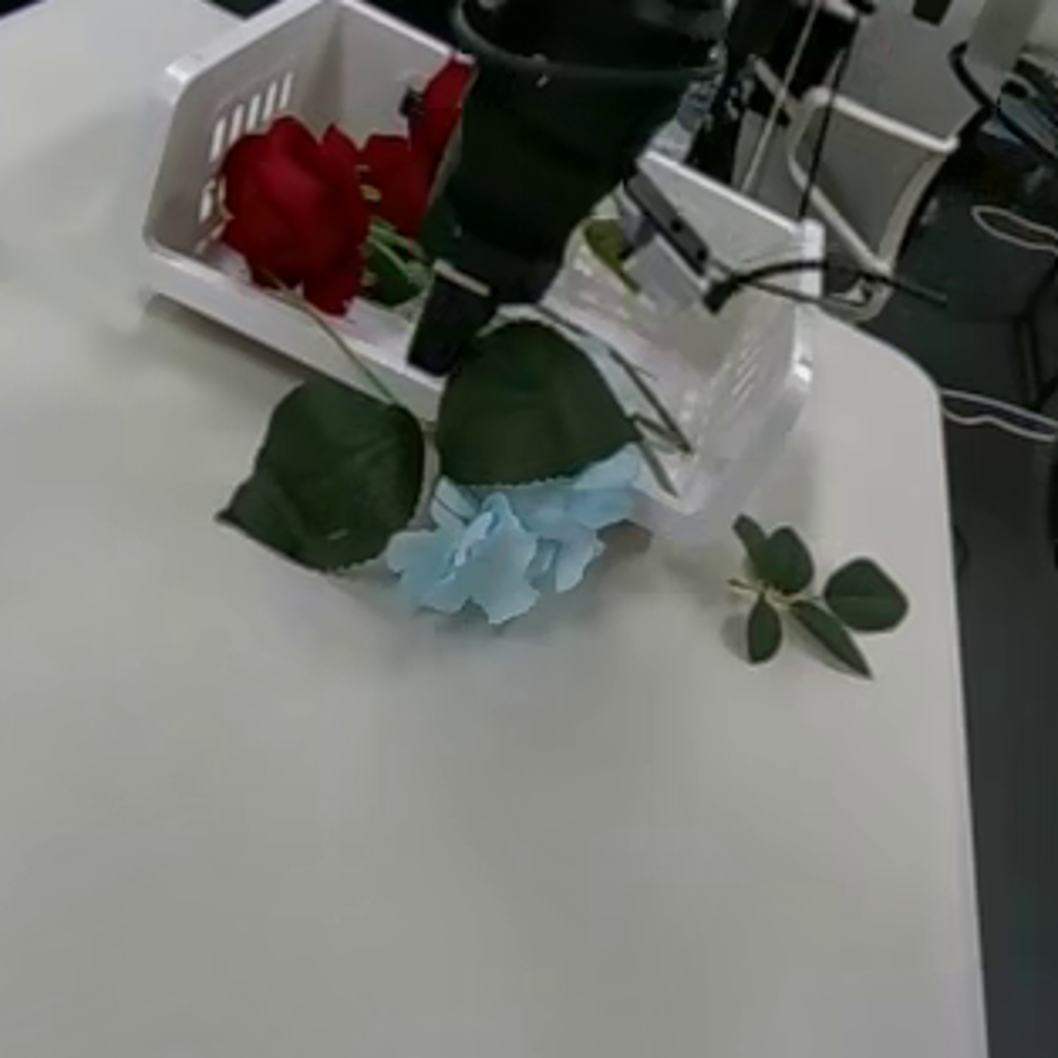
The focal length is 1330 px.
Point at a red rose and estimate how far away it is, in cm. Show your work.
Location: (291, 207)
Edge pixels: (227, 205), (367, 224)
Span in the image = sqrt((367 - 227)**2 + (224 - 205)**2) = 141 px
Real span ~ 7.4 cm
Depth = focal length * real span / span in the image = 1330 * 7.4 / 141 = 69.8 cm
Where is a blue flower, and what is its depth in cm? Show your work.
Location: (500, 557)
Edge pixels: (510, 491), (531, 607)
Span in the image = sqrt((531 - 510)**2 + (607 - 491)**2) = 118 px
Real span ~ 5.7 cm
Depth = focal length * real span / span in the image = 1330 * 5.7 / 118 = 64.2 cm
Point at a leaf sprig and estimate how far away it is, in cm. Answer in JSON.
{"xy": [780, 581], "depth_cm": 75.1}
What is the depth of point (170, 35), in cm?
97.5
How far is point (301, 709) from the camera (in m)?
0.549
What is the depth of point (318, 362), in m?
0.695
